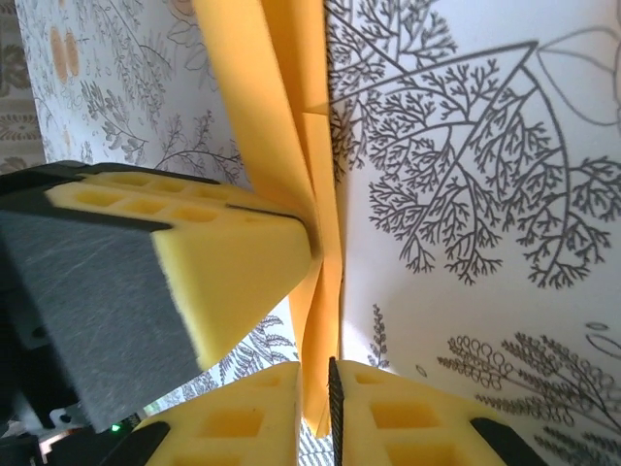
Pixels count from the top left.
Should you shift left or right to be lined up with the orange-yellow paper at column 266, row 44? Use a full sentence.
Aligning the TCP with the orange-yellow paper requires a shift to the left.

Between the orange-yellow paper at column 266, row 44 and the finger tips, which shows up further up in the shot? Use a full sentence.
In the shot, the orange-yellow paper at column 266, row 44 appears further up.

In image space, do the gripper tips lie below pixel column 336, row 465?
No.

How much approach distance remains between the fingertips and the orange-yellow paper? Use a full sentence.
Along where the gripper points, the separation between its tips and the orange-yellow paper is 0.035 m.

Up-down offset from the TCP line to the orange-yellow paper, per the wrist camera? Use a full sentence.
In the eye-in-hand camera, the up/down gap between the gripper's aim and the orange-yellow paper is 0.075 m up.

